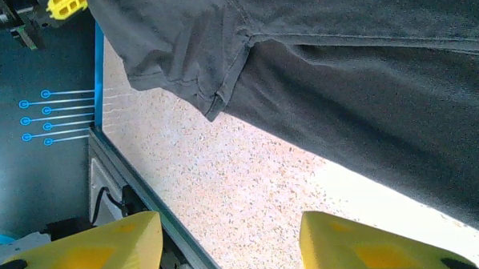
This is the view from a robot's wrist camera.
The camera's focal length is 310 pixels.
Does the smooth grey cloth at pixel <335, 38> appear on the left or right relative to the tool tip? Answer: right
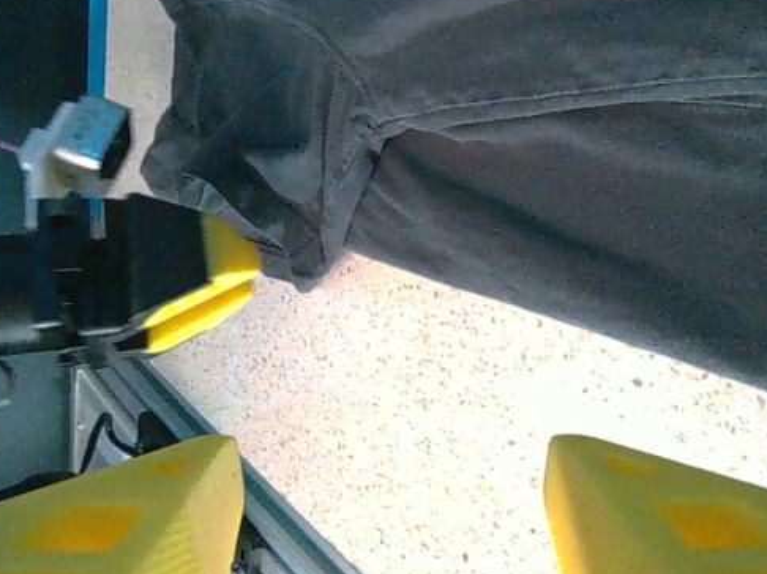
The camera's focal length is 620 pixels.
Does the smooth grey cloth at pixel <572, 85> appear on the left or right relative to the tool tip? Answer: right
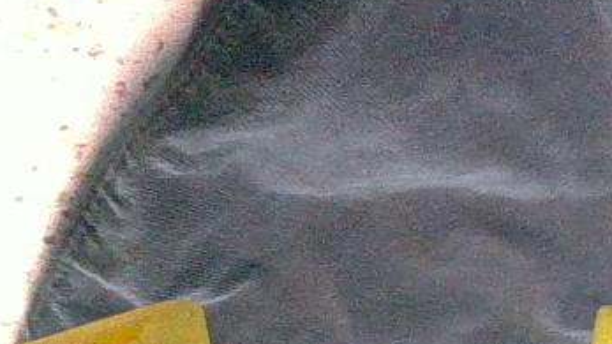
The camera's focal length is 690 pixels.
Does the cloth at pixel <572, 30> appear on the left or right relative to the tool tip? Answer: right
